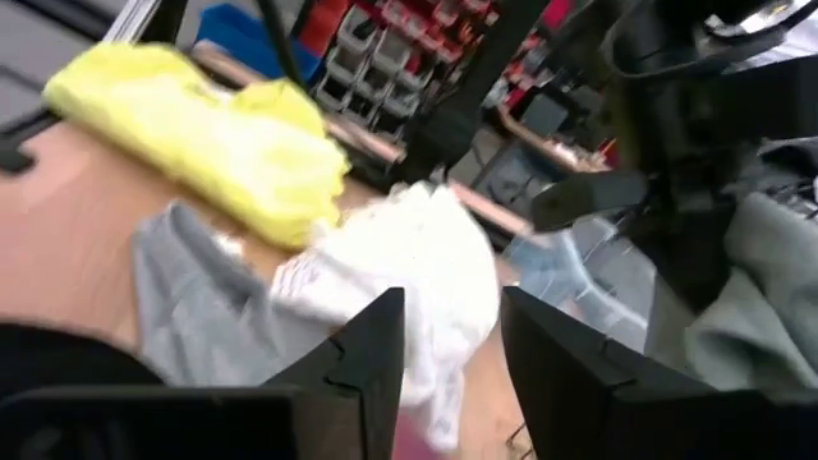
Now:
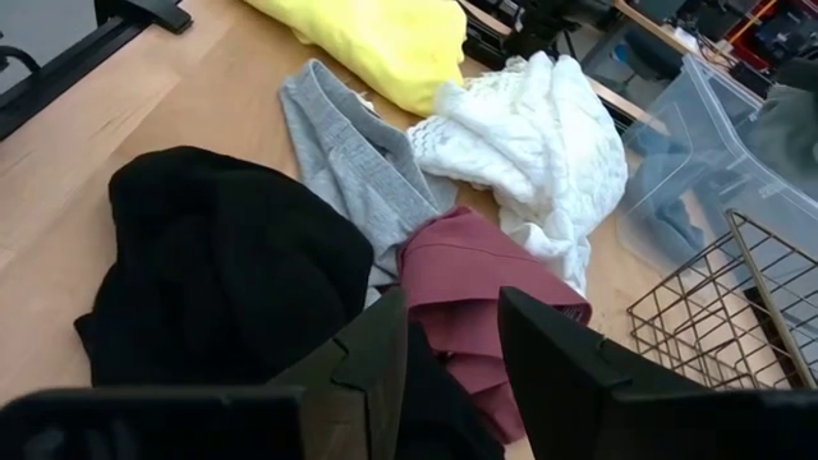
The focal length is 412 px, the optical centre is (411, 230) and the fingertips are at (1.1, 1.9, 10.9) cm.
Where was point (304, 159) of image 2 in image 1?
[146, 312]
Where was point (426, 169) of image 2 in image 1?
[293, 310]
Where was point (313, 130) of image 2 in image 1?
[162, 281]
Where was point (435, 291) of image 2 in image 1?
out of view
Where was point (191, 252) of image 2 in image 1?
out of view
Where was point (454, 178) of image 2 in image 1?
[322, 320]
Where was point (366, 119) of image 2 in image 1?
[223, 267]
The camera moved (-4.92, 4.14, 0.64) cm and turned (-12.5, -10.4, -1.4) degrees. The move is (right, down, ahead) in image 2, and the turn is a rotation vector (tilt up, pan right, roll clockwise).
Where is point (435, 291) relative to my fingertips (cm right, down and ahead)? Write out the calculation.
Match in image 1: out of view, so can't triangulate
Depth ≈ 23.5 cm
Right of the camera = (x - centre x) · depth / focal length = (435 - 411) · 23.5 / 412 = 1.4 cm
Down from the camera = (y - centre y) · depth / focal length = (291 - 230) · 23.5 / 412 = 3.5 cm
From the fingertips = (right, down, depth) - fingertips = (1.4, 3.5, 23.5) - (1.1, 1.9, 10.9) = (0.3, 1.6, 12.6) cm
Between the fingers? no
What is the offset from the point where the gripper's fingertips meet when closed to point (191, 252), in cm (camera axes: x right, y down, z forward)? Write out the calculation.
Match in image 1: out of view, so can't triangulate
Depth ≈ 19.1 cm
Right of the camera = (x - centre x) · depth / focal length = (191 - 411) · 19.1 / 412 = -10.2 cm
Down from the camera = (y - centre y) · depth / focal length = (252 - 230) · 19.1 / 412 = 1.0 cm
From the fingertips = (right, down, depth) - fingertips = (-10.2, 1.0, 19.1) - (1.1, 1.9, 10.9) = (-11.3, -0.9, 8.2) cm
Between the fingers? no
